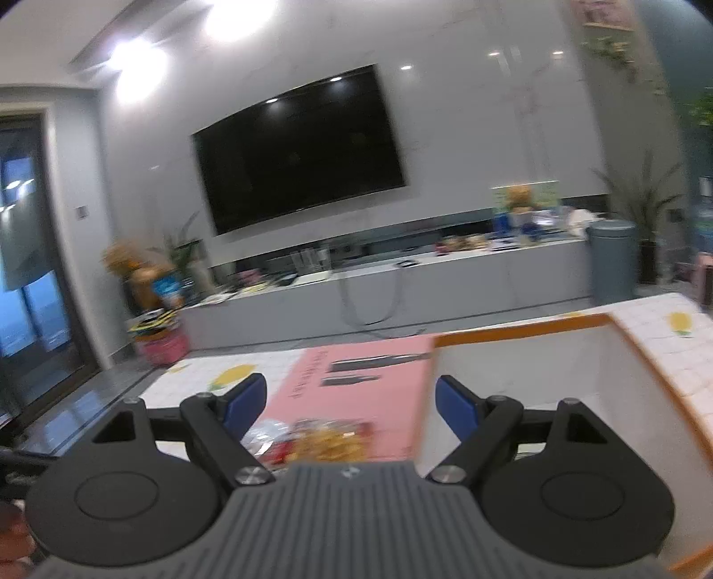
How much is the distance from the spot at pixel (188, 200) to the wall screen seen at (299, 152)? Tell me briefly. Answer: It's about 88 cm.
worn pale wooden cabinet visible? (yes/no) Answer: no
